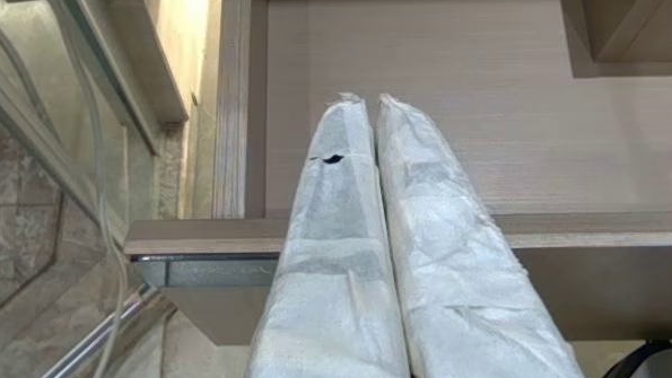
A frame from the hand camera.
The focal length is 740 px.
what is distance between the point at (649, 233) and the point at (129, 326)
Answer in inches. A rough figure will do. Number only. 21
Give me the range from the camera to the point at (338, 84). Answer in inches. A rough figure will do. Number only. 22
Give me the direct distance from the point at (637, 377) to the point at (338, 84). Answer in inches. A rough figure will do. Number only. 11
